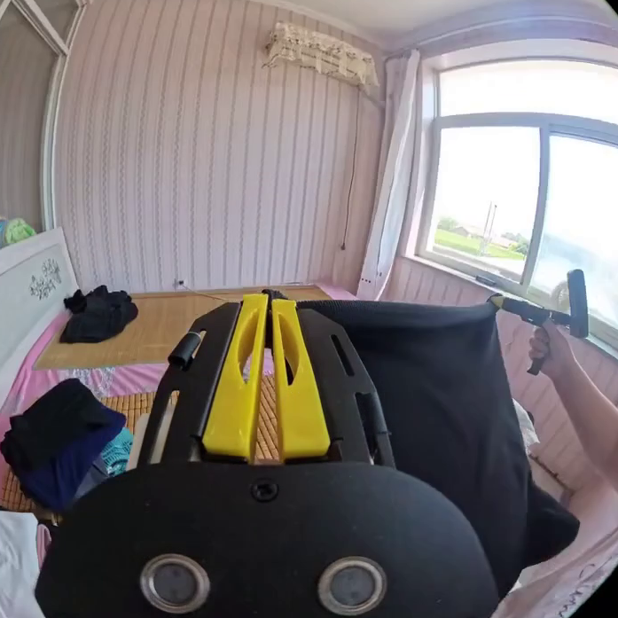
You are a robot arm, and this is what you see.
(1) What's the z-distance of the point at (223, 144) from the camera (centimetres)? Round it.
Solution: 134 centimetres
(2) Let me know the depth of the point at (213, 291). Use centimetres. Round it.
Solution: 167 centimetres
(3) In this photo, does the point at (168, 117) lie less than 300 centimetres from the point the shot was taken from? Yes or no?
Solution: yes
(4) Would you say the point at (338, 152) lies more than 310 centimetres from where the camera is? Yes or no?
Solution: no
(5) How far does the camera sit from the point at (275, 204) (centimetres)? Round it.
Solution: 171 centimetres
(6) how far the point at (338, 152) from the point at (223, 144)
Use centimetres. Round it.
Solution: 88 centimetres
